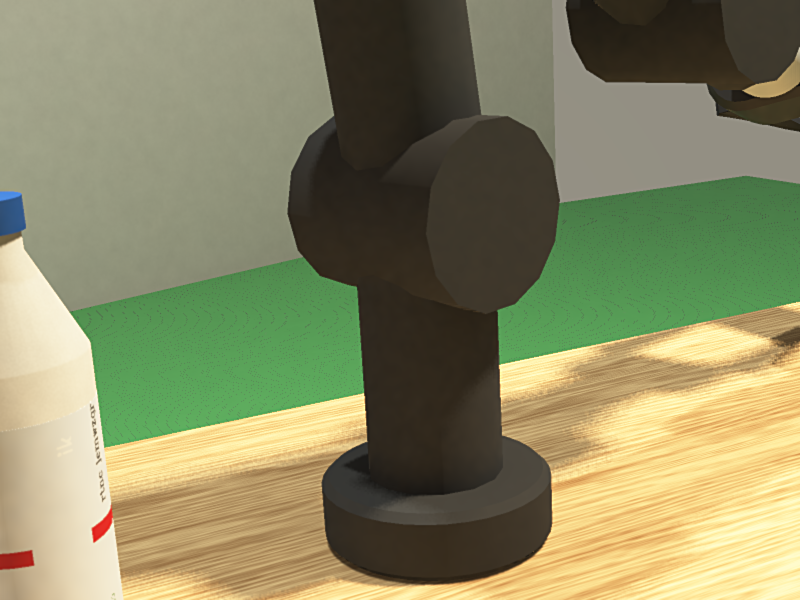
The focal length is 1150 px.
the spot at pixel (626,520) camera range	0.60 metres
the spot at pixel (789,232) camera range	5.02 metres
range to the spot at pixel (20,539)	0.44 metres
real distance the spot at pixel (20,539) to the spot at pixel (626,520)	0.31 metres
